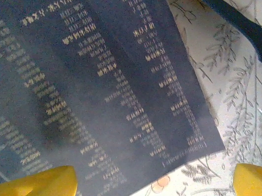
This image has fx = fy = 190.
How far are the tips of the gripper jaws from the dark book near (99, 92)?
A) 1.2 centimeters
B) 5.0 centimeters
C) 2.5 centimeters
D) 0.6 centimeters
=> B
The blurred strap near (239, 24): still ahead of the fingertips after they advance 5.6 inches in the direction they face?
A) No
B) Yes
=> A
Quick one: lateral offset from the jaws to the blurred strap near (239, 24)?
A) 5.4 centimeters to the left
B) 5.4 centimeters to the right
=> B
